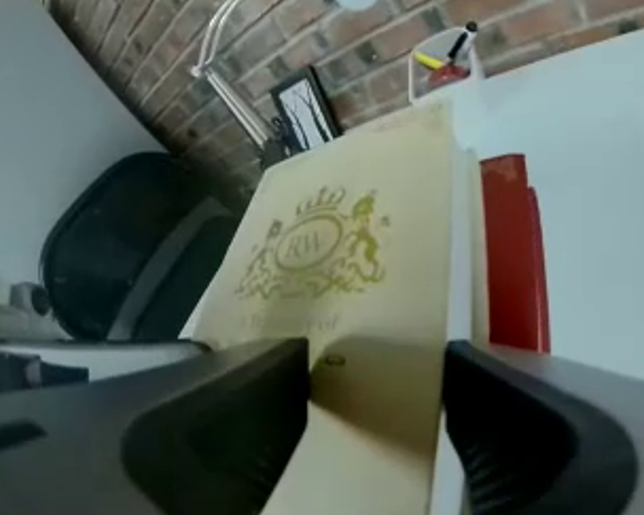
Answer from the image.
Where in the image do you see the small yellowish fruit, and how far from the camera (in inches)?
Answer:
Not visible.
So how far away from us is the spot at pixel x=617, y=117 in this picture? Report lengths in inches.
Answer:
8.0
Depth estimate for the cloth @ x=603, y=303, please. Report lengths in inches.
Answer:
Not visible.
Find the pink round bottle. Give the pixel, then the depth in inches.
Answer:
Not visible.
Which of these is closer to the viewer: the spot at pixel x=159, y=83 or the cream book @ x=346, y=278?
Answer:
cream book @ x=346, y=278
